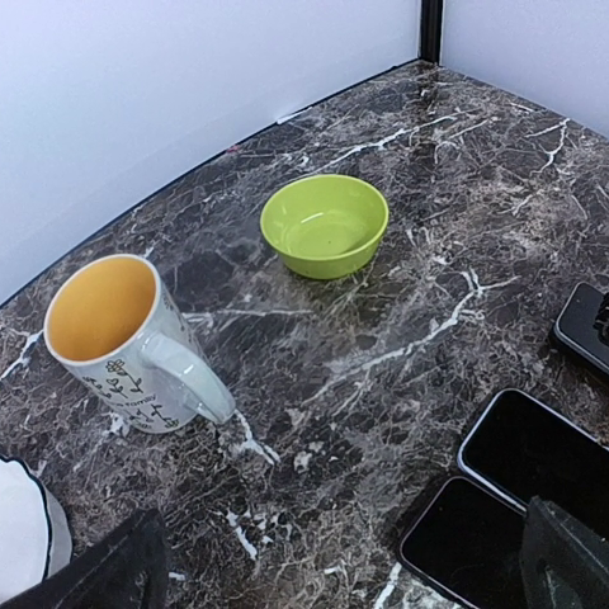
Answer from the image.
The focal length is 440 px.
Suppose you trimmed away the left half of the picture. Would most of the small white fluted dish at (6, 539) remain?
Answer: No.
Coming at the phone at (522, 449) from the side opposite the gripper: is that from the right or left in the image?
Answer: Right.
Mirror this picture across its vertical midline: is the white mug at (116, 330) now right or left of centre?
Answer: Right.
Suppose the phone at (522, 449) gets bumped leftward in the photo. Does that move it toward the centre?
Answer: Yes.
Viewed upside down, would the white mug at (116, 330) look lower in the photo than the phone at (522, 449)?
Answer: Yes.
